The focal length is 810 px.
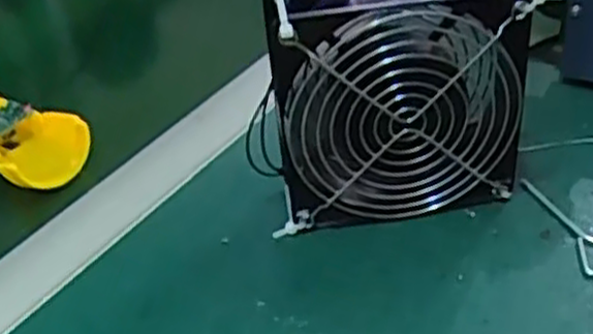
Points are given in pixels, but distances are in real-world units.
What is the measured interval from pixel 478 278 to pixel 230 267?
0.123m

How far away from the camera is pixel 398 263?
398mm

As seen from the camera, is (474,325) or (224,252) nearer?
(474,325)

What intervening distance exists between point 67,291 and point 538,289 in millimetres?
227

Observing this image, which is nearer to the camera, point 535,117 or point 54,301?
point 54,301

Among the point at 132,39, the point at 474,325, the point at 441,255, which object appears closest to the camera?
the point at 474,325

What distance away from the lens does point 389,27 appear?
0.358 m

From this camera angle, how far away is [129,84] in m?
1.823

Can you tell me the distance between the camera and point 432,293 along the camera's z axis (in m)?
0.381

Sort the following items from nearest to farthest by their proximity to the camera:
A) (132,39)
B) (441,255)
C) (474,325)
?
(474,325), (441,255), (132,39)

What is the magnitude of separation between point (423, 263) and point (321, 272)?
51 millimetres

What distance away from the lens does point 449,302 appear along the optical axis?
0.374m

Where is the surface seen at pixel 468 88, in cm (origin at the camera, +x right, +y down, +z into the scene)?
(8.3, -3.8, 38.7)

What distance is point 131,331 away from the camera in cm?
37.9

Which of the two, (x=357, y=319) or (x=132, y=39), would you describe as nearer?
(x=357, y=319)

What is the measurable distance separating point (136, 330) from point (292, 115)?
12.2cm

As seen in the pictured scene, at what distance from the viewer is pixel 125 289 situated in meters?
0.399

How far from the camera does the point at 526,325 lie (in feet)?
1.174

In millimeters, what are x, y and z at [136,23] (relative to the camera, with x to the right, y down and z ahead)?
(-318, -288, 1698)

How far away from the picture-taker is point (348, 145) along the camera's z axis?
0.390 metres

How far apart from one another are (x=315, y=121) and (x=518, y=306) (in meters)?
0.129

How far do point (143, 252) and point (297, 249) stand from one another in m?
0.077

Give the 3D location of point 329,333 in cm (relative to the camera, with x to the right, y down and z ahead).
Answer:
(1.5, 7.6, 36.6)
